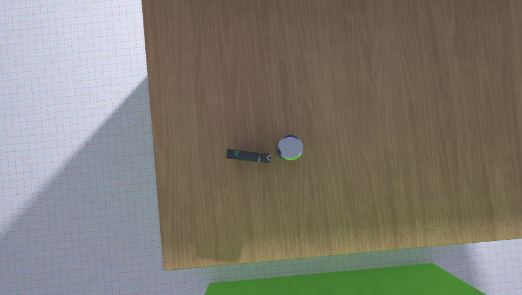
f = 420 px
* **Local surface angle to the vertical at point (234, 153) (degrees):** 90°
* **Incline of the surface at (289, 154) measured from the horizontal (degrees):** 1°
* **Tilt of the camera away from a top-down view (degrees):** 2°
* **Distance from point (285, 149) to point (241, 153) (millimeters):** 94 millimetres
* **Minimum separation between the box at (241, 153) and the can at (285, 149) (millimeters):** 17 millimetres
